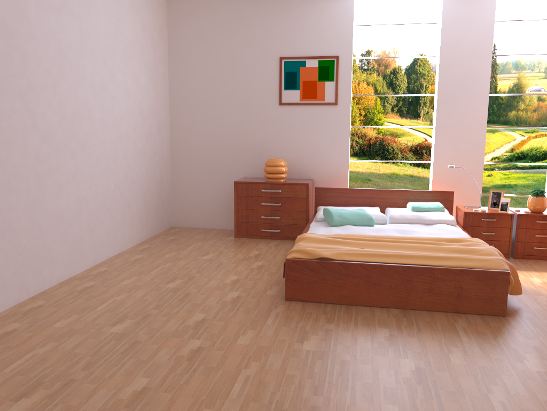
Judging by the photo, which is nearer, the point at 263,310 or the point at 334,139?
the point at 263,310

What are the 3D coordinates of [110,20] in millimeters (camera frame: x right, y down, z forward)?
(-1442, -1635, 4185)

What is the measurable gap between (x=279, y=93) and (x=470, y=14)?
6.89 ft

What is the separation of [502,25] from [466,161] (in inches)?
107

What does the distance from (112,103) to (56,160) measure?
97cm

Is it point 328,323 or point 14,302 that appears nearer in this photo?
point 328,323

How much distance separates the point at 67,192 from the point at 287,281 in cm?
184

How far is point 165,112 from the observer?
17.8 ft

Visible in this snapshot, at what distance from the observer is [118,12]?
4314 millimetres

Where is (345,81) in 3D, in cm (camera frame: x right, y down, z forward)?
(78, -134, 512)

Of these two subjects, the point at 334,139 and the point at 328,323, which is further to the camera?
the point at 334,139

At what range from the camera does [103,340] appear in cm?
263

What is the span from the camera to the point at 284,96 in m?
5.26

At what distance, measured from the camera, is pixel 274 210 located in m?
5.06

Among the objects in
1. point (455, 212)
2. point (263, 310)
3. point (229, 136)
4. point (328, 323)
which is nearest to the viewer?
point (328, 323)

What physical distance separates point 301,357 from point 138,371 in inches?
31.9

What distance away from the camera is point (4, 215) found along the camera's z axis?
302 cm

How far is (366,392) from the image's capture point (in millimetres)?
2130

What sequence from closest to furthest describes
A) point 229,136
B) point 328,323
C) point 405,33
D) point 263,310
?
point 328,323
point 263,310
point 229,136
point 405,33

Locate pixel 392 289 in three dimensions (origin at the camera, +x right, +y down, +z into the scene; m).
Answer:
(0.79, 0.55, 3.12)

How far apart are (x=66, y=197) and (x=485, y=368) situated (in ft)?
10.1

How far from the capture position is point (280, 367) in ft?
7.68

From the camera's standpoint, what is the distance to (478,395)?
6.93 feet
